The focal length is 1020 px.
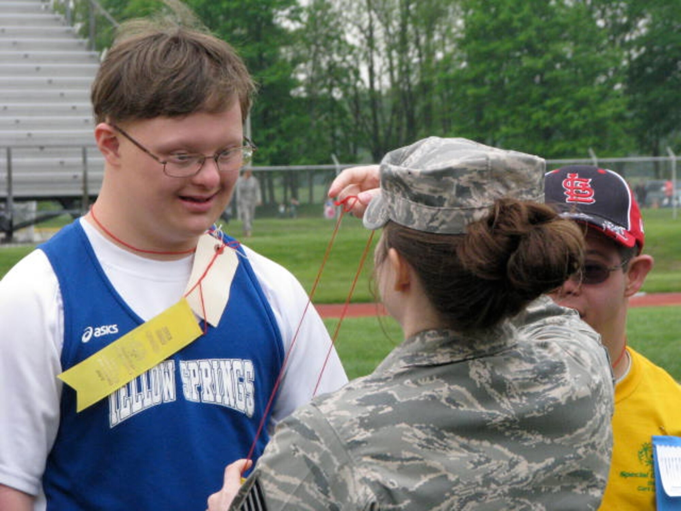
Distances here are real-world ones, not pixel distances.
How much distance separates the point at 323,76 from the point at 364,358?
169 feet

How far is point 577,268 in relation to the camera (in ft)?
5.69

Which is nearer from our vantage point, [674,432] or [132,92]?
[132,92]

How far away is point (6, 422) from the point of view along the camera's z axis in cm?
218

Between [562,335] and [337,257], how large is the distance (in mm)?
17963

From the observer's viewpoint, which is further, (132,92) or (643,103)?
(643,103)

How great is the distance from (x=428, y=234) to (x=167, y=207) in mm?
794

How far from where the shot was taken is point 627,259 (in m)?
2.70

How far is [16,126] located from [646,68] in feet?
146

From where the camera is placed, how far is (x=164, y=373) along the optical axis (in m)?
2.28

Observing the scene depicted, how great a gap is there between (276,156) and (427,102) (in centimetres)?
959

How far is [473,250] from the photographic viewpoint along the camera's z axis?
5.48 ft

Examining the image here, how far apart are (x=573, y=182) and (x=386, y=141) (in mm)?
58483

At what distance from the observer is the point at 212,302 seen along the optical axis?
2.38 m

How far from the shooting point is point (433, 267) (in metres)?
1.72

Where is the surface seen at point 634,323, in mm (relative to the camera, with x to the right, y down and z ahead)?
(3276, 752, 11297)

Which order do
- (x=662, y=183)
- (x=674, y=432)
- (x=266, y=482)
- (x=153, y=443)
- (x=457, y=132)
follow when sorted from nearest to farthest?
(x=266, y=482)
(x=153, y=443)
(x=674, y=432)
(x=662, y=183)
(x=457, y=132)

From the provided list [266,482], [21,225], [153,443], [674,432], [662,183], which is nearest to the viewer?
[266,482]

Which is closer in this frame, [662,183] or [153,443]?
[153,443]

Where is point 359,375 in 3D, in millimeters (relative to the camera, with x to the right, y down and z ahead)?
(148, 940, 7949)

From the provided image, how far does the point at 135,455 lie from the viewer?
2.23 metres

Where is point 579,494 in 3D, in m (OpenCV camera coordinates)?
(0.43, 0.43, 1.83)

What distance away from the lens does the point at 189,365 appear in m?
2.31
